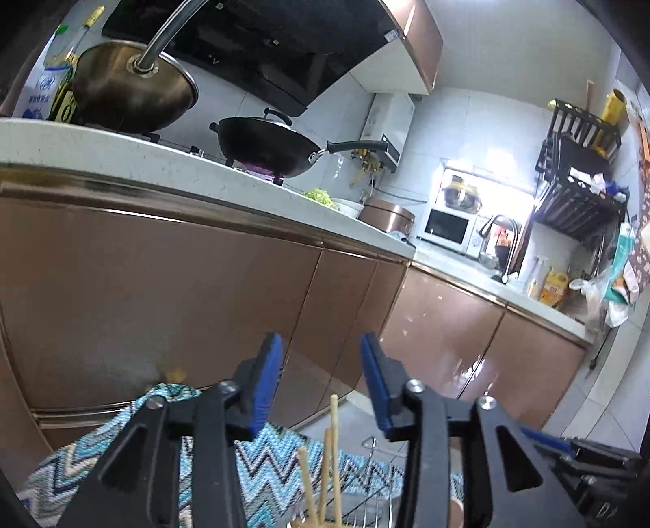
Calculate the distance from point (255,416) to point (445,139). Measure in mm. -> 1853 mm
what is distance of point (448,141) to the camera
Measure in mm. -> 1377 mm
Distance of point (445,139) from the lens? Measure in mm. -> 1385 mm
